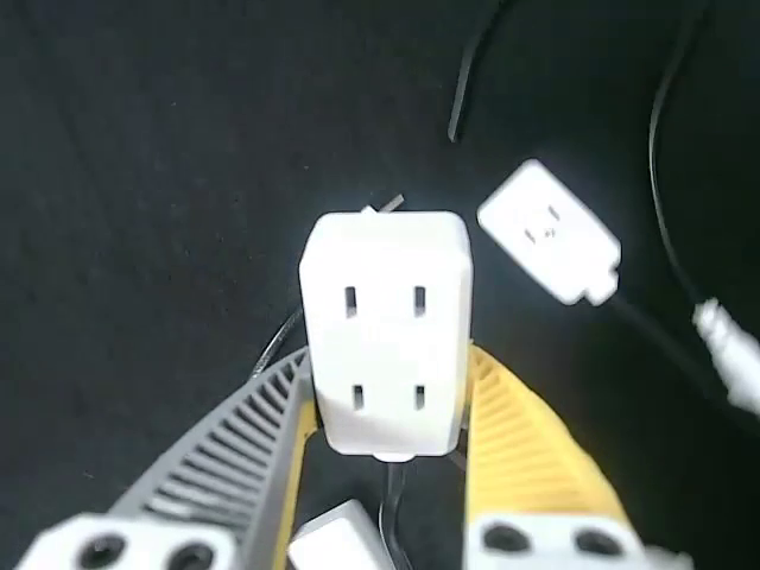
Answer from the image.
In the real world, the longest dimension of the plug at (531, 216) is about 6 cm.
The plug at (531, 216) is approximately 3 cm in width.
Relative to the camera, the plug at (531, 216) sits at a depth of 20 cm.
